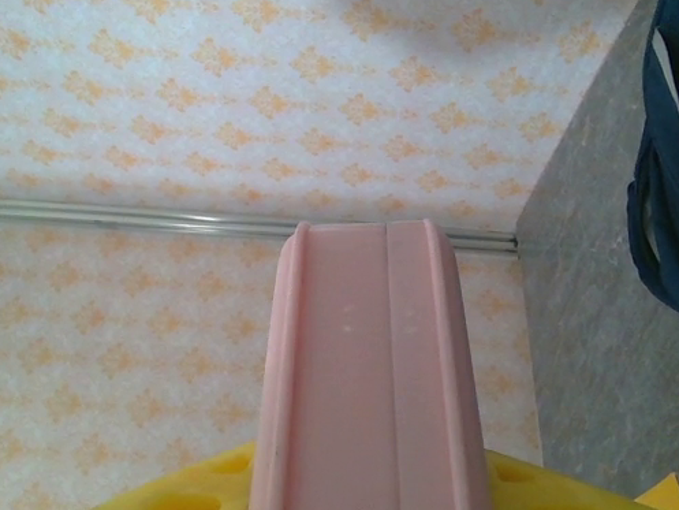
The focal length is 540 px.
1. I want to know how far the spot at column 525, row 234 is from the camera. Give it in cm. Round it. Reply in plain English.
The spot at column 525, row 234 has a depth from the camera of 85 cm.
2. Find the distance between the spot at column 676, row 431 and the camera. Give it in cm. Round it. Reply in plain English.
The distance between the lens and the spot at column 676, row 431 is 42 cm.
3. Which is farther from the spot the photo was taken from, the spot at column 640, row 194 or the spot at column 141, row 141? Reply in plain English.
Checking the spot at column 640, row 194 against the spot at column 141, row 141, the farther from the camera turns out to be the spot at column 141, row 141.
4. Could you figure out which of the spot at column 392, row 131 and the spot at column 280, row 443 is farther away? Reply in plain English.
Of the two, the spot at column 392, row 131 and the spot at column 280, row 443, the farther is the spot at column 392, row 131.
5. What is the Euclidean distance between the spot at column 392, row 131 and the spot at column 141, row 141 in cm? Round it. Reply in plain English.
A string stretched from the spot at column 392, row 131 to the spot at column 141, row 141 would measure 38 cm.
6. Distance of the spot at column 262, row 90 from the lens in cm? Round it. Reply in plain English.
Looking through the camera, the spot at column 262, row 90 is about 72 cm away.
